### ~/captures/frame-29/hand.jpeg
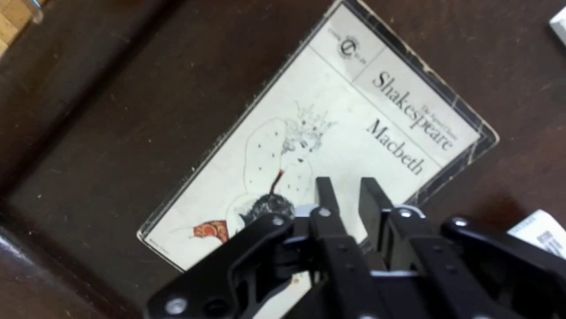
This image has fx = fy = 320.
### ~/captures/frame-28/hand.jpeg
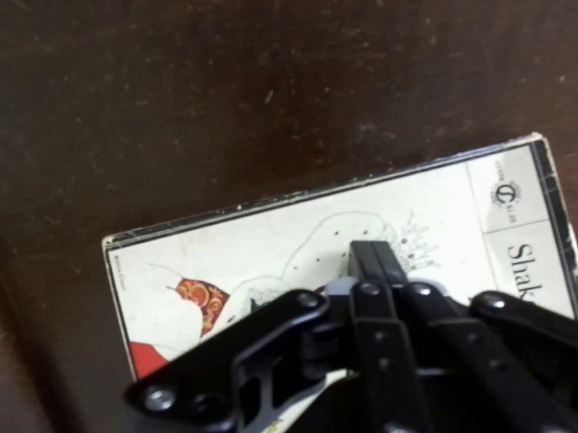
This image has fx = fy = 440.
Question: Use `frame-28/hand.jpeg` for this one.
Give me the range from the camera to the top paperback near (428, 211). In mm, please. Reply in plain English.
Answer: The distance between the camera and the top paperback near (428, 211) comes out to 185mm.

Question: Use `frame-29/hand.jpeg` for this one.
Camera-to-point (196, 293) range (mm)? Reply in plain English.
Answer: The distance between the lens and point (196, 293) is 85mm.

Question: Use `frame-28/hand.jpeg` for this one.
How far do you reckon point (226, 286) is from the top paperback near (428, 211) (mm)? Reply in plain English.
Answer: The 3D distance between point (226, 286) and the top paperback near (428, 211) comes to 92mm.

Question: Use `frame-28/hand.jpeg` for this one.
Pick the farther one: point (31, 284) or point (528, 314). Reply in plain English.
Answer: Of point (31, 284) and point (528, 314), the camera is farther from point (31, 284).

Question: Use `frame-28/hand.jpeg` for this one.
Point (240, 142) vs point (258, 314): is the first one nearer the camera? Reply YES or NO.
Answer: NO

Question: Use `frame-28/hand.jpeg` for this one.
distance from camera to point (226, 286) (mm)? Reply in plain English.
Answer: From where the picture was taken, point (226, 286) is about 191mm away.

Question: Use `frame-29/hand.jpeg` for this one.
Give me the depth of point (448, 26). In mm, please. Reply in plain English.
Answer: The depth of point (448, 26) is 170mm.

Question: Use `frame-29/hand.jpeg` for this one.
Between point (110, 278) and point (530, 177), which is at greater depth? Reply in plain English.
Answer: Of the pair point (110, 278) and point (530, 177), the one farther out is point (110, 278).

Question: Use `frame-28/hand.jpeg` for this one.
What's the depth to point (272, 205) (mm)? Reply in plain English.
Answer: The estimated depth of point (272, 205) from the camera is 185mm.

